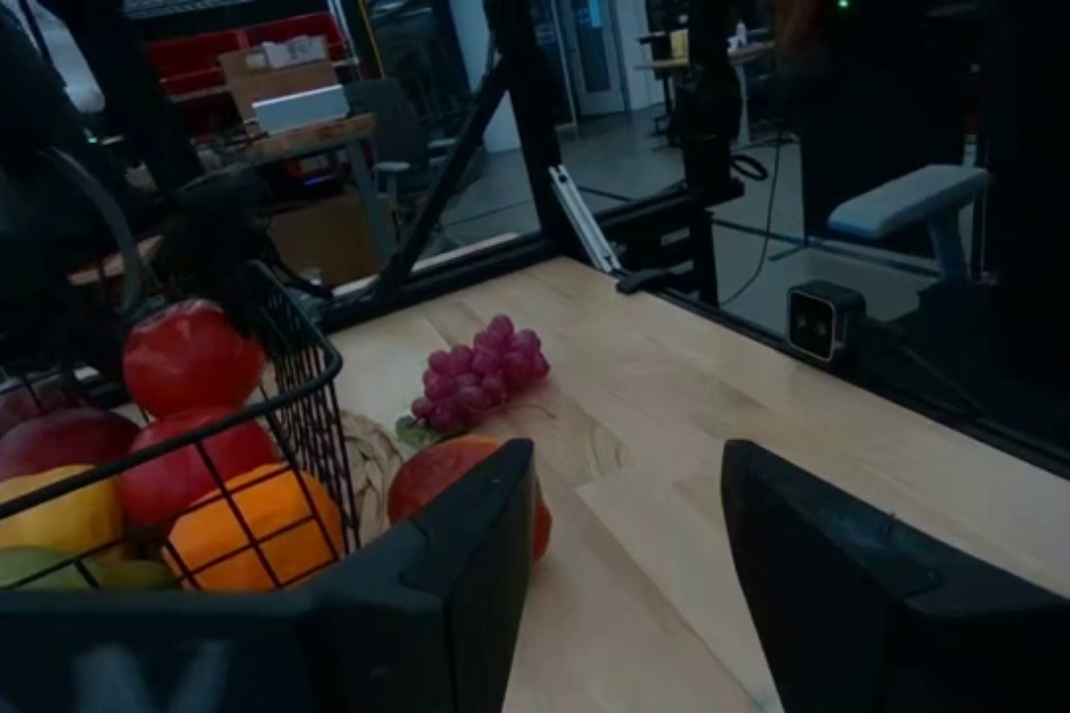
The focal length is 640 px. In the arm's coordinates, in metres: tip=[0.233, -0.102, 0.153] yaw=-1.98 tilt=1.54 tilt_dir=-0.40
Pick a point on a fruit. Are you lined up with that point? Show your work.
Fruit: at (191, 363)
Going straight down, the gripper lands: below the picture
Gap right in the picture ≈ -0.260 m
Gap up in the picture ≈ 0.262 m
Picture right, in the arm's axes = (cos(yaw), sin(yaw)) = (cos(-1.98), sin(-1.98)) = (-0.398, -0.917)
Picture up, in the arm's axes = (-sin(yaw), cos(yaw)) = (0.917, -0.398)
Move = gap right × picture right + gap up × picture up = -0.260 × (-0.398, -0.917) + 0.262 × (0.917, -0.398) = (0.344, 0.134) m
Goal = tip + move = (0.233, -0.102) + (0.344, 0.134) = (0.577, 0.032) m
Distance to move = √(0.344² + 0.134²) = 0.369 m
Lined up (within 0.02 m)? 0.369 ≥ 0.02, so no
